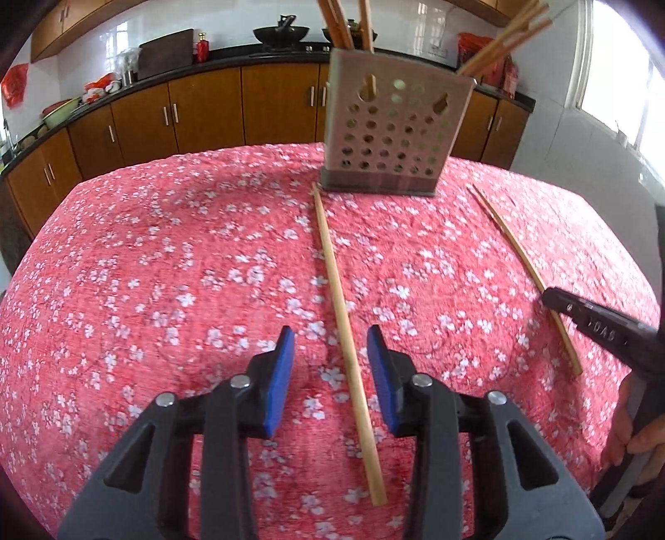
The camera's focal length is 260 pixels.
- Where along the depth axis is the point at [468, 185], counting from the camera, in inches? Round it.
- 12 in
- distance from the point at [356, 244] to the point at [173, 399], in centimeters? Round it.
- 16 cm
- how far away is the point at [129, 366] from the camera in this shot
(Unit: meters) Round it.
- 0.11 m
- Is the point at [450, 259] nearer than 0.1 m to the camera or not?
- no
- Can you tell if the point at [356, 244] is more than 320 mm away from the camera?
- no
